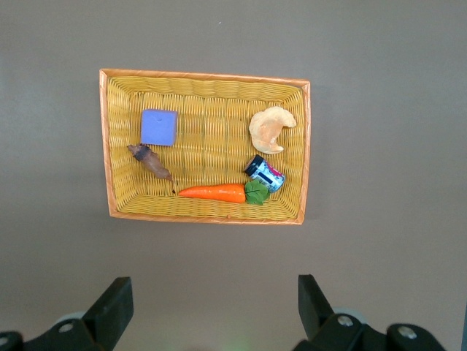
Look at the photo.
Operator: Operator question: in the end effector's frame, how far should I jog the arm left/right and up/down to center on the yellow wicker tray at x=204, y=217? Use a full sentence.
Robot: It's 0.047 m to the left and 0.070 m down in the gripper's frame.
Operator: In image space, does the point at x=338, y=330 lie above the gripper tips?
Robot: No.
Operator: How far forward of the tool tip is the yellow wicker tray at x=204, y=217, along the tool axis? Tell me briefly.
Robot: The yellow wicker tray: 0.403 m.
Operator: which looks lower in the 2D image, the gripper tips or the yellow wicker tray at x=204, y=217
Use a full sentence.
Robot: The gripper tips are lower in the 2D image.
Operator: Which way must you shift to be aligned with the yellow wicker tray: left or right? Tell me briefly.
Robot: left
